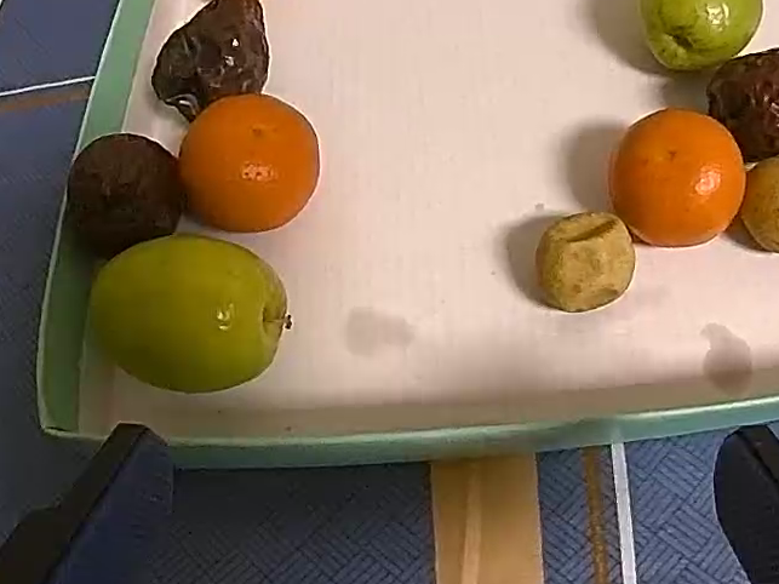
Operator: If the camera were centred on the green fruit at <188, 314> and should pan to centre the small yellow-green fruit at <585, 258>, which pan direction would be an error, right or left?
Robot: left
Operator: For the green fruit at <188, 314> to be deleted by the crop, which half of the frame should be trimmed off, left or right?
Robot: left
